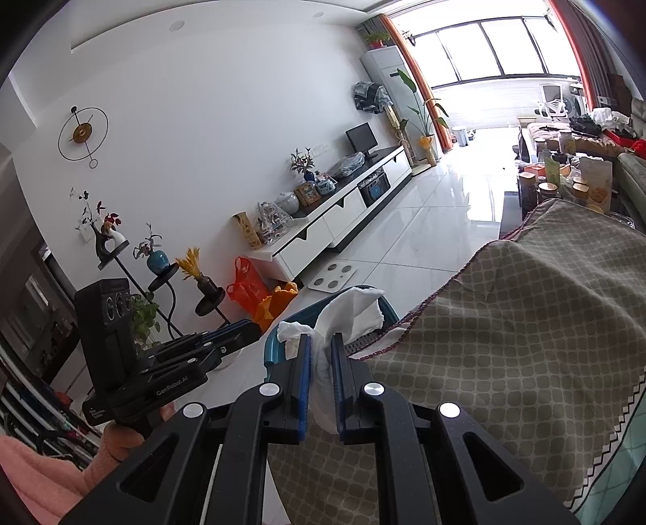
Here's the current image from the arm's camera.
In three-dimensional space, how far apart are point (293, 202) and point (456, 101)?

3.76m.

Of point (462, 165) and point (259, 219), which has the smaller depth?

Point (259, 219).

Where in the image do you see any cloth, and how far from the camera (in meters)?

(525, 343), 0.14m

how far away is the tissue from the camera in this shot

0.13m.

